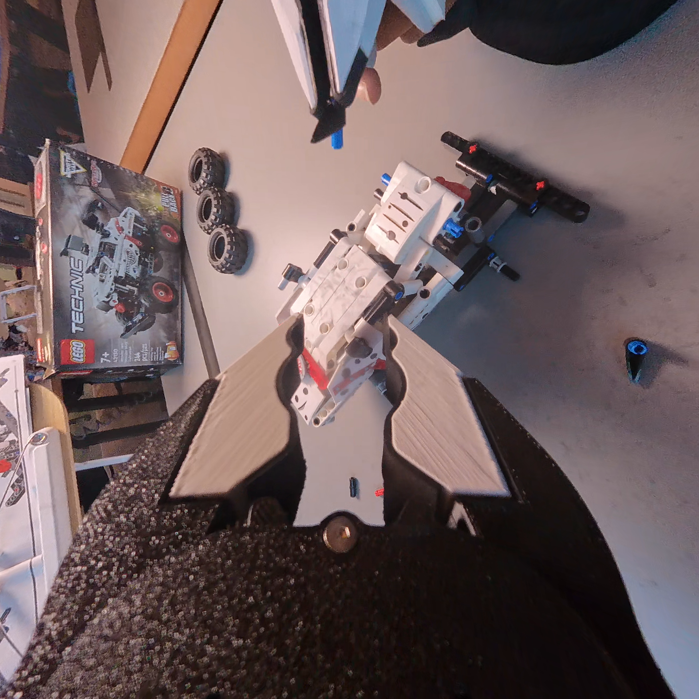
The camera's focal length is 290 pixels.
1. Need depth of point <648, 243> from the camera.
Maybe 147 millimeters.
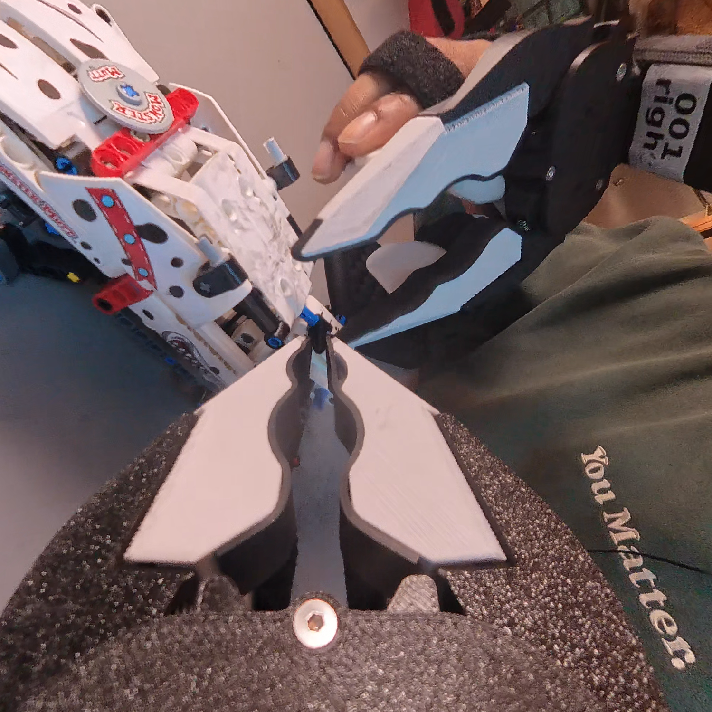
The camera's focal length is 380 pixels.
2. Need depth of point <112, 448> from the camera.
Maybe 149 millimeters.
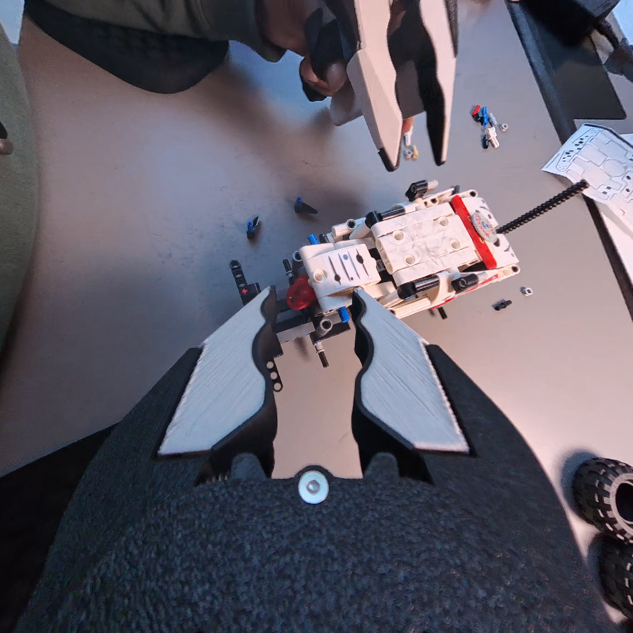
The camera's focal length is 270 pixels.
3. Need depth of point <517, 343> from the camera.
Maybe 249 millimeters.
